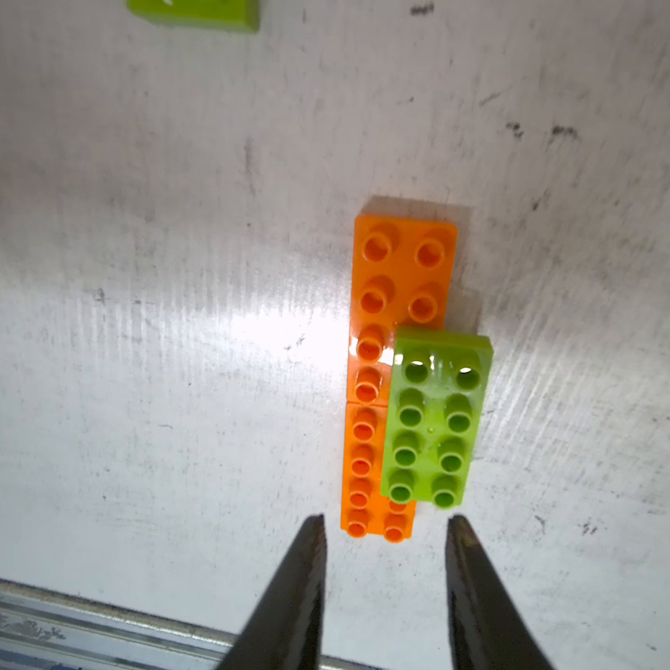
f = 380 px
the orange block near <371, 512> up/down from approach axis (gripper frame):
Down 0.04 m.
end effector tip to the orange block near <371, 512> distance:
0.06 m.
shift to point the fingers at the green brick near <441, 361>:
Right 0.02 m, up 0.03 m.
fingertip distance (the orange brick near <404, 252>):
0.08 m.
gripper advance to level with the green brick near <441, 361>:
0.04 m.
